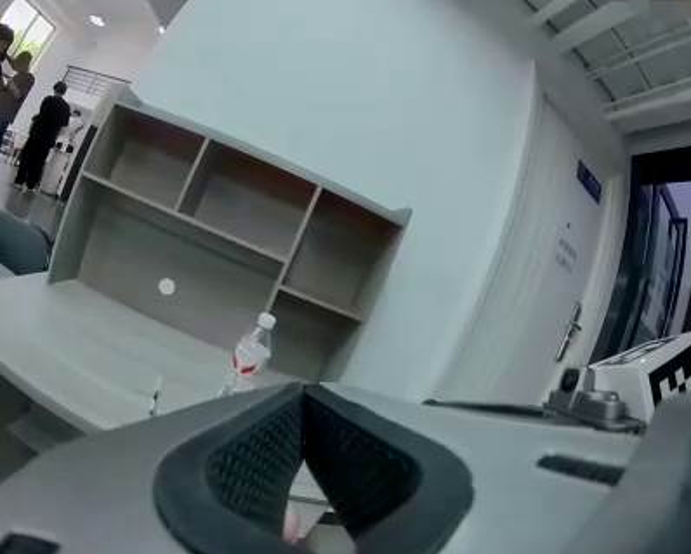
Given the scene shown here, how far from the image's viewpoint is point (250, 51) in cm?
63.3

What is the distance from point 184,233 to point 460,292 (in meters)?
0.96

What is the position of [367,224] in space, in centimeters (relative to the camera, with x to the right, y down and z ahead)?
(7.0, -16.3, 81.7)

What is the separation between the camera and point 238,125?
0.67 m

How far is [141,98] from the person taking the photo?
1.837 feet

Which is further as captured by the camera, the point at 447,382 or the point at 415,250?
the point at 447,382

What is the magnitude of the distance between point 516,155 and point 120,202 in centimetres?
148.0

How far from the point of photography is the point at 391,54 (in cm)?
76.2

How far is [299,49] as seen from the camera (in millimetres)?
675

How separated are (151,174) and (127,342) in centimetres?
49.8

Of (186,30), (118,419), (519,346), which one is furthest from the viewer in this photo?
(519,346)

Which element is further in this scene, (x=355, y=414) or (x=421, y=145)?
(x=421, y=145)

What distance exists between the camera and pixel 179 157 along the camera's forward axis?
0.64m

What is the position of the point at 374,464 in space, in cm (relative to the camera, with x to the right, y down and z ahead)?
(1.0, 5.8, 7.2)

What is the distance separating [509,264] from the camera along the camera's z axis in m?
1.03

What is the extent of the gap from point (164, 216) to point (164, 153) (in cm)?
19.8

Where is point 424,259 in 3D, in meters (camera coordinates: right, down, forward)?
(0.273, -0.058, 0.900)

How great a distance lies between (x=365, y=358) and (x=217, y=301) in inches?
20.65

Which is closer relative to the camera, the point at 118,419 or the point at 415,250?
the point at 118,419

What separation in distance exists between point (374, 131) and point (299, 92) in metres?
0.27

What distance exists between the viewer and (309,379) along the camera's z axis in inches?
33.26

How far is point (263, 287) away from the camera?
0.76m

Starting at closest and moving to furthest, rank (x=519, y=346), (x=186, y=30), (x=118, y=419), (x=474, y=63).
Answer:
1. (x=118, y=419)
2. (x=186, y=30)
3. (x=474, y=63)
4. (x=519, y=346)
